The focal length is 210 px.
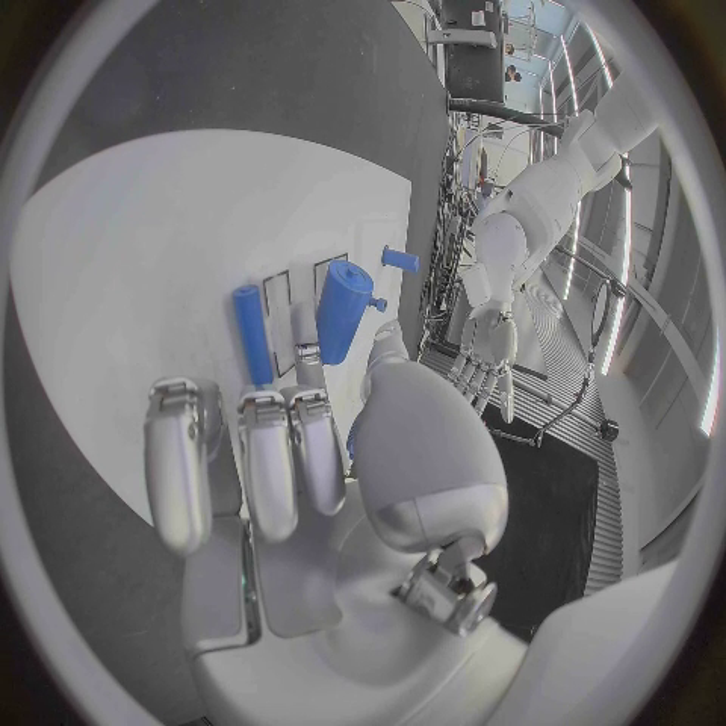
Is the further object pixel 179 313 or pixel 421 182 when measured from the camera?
pixel 421 182

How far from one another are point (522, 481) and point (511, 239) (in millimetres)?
1008

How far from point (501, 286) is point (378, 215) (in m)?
0.202

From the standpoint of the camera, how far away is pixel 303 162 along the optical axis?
108mm

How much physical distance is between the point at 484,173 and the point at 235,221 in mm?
1040

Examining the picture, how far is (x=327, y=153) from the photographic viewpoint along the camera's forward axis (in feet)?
0.398

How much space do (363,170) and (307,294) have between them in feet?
0.376

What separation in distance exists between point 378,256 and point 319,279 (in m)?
0.110

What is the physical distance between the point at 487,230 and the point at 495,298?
0.084m

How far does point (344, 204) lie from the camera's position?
154 mm

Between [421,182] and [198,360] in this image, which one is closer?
[198,360]

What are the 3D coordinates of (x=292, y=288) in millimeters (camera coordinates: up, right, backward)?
(40, -44, -133)

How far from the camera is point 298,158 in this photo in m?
0.104

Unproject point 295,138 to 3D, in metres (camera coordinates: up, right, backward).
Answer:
(0.114, -0.039, -0.097)

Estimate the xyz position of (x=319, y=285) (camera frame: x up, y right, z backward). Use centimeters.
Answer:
(4.9, -2.9, -15.6)

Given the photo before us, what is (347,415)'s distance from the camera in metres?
0.280

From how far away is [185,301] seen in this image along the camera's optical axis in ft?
0.247

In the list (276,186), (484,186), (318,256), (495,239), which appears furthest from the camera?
(484,186)

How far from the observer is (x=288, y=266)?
12.5cm

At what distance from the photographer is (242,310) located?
0.301 ft

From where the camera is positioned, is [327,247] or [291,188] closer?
[291,188]

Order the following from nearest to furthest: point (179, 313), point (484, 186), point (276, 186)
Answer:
1. point (179, 313)
2. point (276, 186)
3. point (484, 186)

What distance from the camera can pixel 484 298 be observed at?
0.841 feet
